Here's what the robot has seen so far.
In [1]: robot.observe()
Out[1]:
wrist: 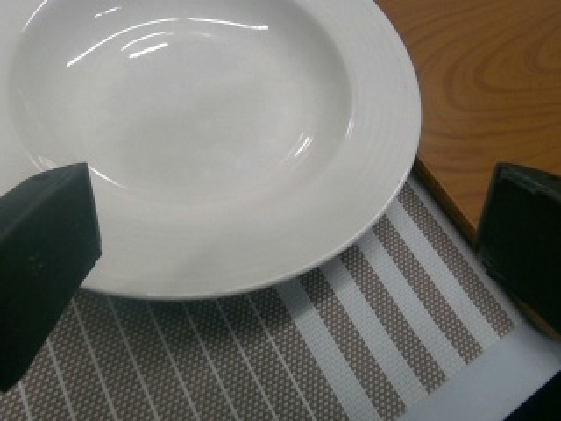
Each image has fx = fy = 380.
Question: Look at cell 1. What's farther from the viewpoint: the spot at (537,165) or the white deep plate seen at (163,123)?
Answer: the spot at (537,165)

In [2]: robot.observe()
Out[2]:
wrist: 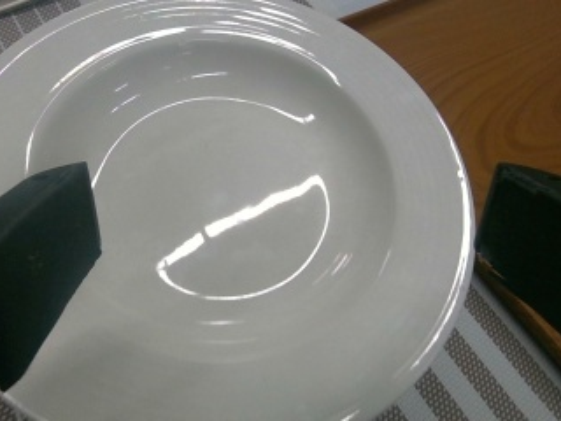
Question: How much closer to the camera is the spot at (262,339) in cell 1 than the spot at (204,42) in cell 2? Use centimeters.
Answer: 3.9 cm

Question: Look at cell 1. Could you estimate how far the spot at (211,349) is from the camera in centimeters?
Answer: 14.9 cm

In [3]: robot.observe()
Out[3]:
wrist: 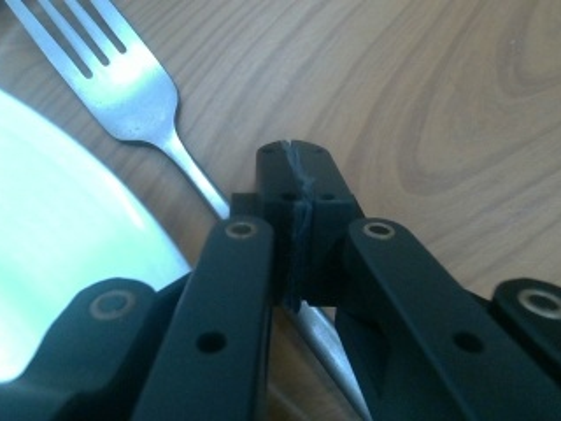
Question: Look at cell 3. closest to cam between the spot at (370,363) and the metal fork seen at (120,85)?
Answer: the spot at (370,363)

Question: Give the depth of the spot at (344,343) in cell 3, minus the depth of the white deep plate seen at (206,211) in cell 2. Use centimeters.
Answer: -8.8 cm

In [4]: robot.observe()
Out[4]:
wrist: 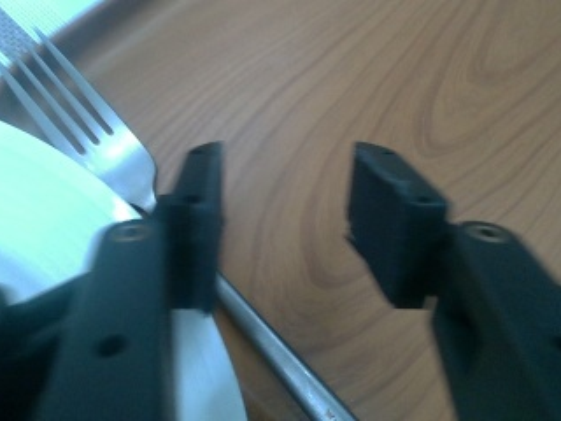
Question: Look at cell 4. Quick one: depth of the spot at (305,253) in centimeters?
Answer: 14.1 cm

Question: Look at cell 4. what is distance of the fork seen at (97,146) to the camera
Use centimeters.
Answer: 13.0 cm

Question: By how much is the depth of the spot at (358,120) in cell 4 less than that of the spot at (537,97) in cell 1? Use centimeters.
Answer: 8.2 cm

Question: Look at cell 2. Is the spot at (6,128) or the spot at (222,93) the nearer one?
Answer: the spot at (6,128)

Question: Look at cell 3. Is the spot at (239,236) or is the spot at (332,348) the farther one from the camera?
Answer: the spot at (332,348)

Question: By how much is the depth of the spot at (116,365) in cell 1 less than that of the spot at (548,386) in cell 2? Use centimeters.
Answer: 3.3 cm

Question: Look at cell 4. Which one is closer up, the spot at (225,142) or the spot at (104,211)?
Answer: the spot at (104,211)

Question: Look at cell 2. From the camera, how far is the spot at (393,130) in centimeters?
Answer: 18.5 cm

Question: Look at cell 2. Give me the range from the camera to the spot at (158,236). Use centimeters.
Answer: 16.4 cm

